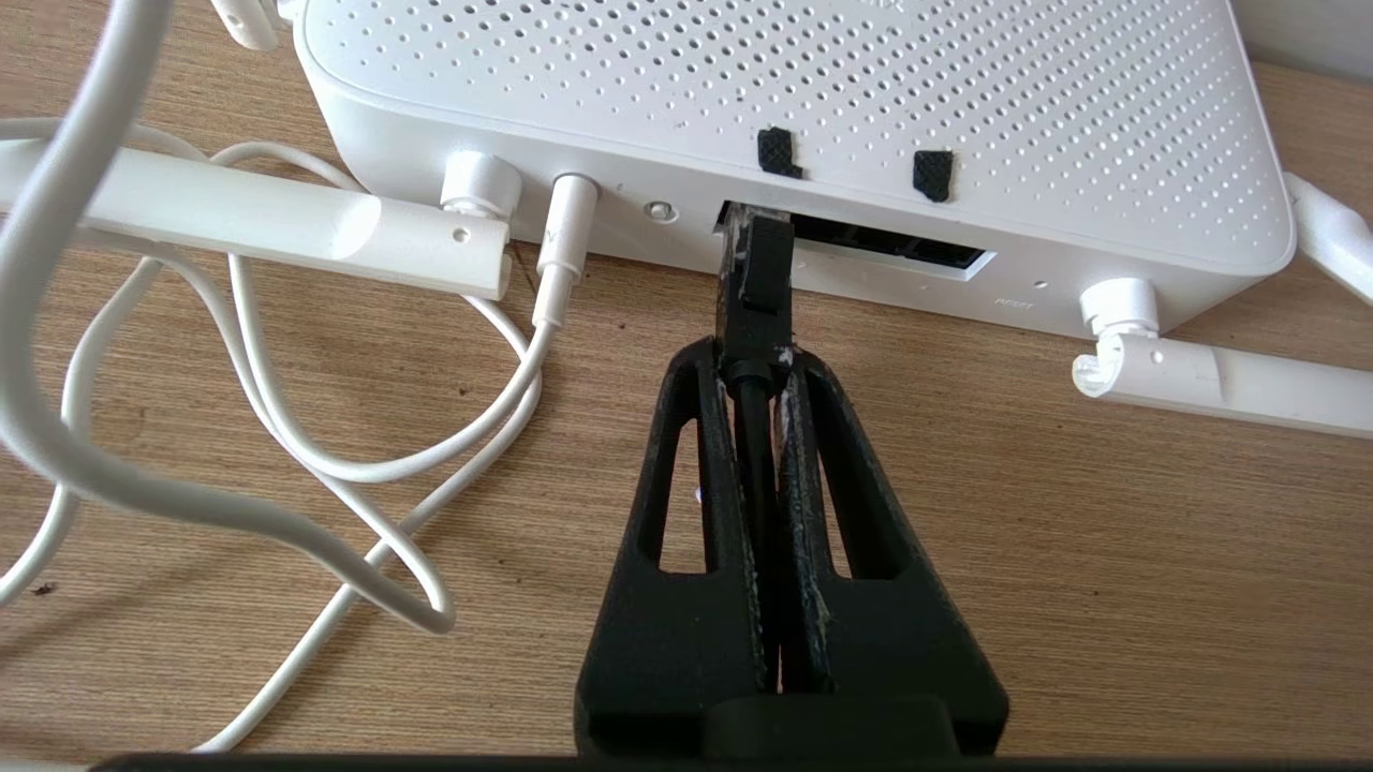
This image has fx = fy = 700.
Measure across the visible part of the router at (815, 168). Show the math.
Physical span ≈ 17.6 cm
Opposite edges: (349, 168), (1281, 168)
Apparent span = 1281 - 349 = 932 px
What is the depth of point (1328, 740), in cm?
13.4
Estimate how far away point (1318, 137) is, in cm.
20.8
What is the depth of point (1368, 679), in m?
0.140
